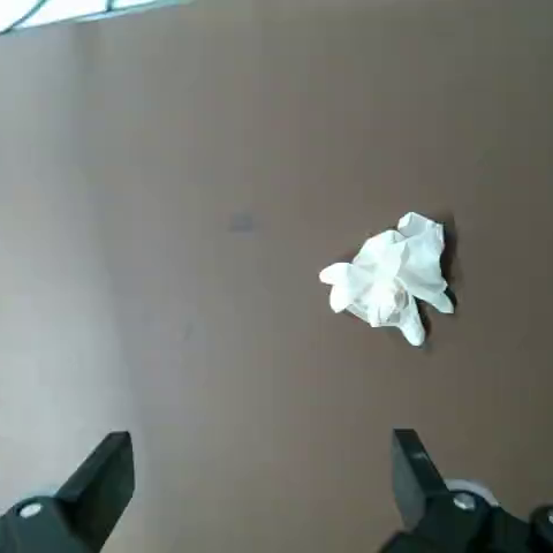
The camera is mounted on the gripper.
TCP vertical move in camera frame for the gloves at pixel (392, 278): up
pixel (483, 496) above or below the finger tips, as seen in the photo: below
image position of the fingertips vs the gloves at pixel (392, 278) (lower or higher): lower
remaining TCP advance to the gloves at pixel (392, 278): 14.1 in
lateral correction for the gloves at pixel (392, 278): right 4.8 in
